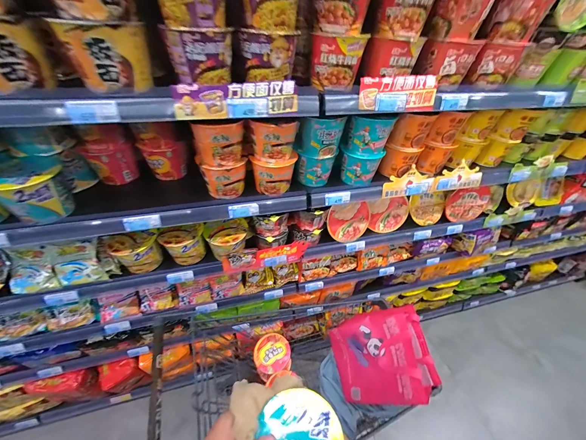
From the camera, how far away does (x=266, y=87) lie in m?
0.504

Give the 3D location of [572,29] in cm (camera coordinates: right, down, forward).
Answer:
(66.9, -45.5, 59.2)

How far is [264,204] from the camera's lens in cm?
70.7

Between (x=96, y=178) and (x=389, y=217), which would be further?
(x=389, y=217)

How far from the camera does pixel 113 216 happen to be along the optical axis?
0.609 meters

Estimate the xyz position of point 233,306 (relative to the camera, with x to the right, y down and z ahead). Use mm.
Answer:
(-244, 357, 1021)

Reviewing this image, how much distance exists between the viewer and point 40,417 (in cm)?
111.4

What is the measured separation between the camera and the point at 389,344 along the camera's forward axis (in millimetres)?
833

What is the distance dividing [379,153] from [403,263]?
2.237 ft

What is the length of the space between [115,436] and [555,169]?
215.5 centimetres

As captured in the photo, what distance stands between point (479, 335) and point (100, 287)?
7.351 feet

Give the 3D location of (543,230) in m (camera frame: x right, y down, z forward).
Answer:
(1.369, 0.059, 1.349)

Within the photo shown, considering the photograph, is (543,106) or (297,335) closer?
(543,106)

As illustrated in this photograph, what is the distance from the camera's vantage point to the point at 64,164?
2.042 ft

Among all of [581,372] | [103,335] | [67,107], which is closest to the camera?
[67,107]

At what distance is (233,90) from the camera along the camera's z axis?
0.495m

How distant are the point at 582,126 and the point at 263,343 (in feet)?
4.718

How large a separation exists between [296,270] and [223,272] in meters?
0.334

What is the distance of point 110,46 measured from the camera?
0.392 metres

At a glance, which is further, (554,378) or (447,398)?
(554,378)

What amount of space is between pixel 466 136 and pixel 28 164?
4.063 feet

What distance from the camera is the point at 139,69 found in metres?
0.455

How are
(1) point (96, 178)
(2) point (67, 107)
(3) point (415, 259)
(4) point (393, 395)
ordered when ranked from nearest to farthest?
(2) point (67, 107) < (1) point (96, 178) < (4) point (393, 395) < (3) point (415, 259)
